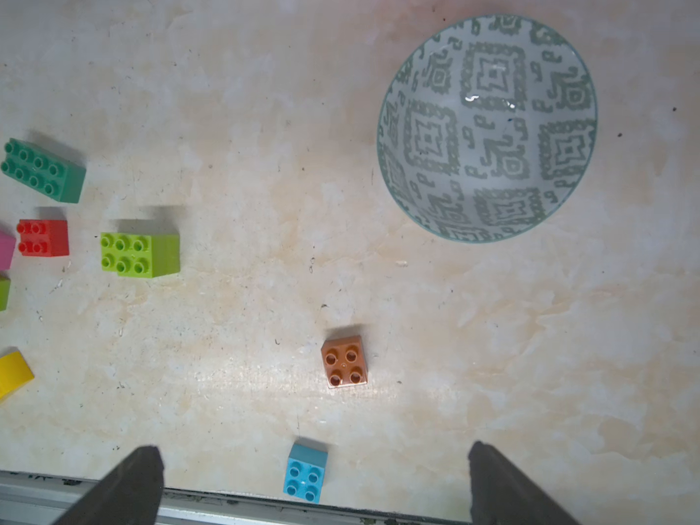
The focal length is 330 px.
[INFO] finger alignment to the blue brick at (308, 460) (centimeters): left: 0.9, then down: 17.2
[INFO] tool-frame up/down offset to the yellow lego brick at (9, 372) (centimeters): down: 15.1
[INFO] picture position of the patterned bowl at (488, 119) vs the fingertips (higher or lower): higher
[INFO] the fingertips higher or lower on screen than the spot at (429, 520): higher
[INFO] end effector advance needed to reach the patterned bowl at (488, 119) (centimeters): 17.2
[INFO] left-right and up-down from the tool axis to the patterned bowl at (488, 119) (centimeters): right: 11.1, then up: 7.0
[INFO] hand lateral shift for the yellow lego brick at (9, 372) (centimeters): left: 31.1
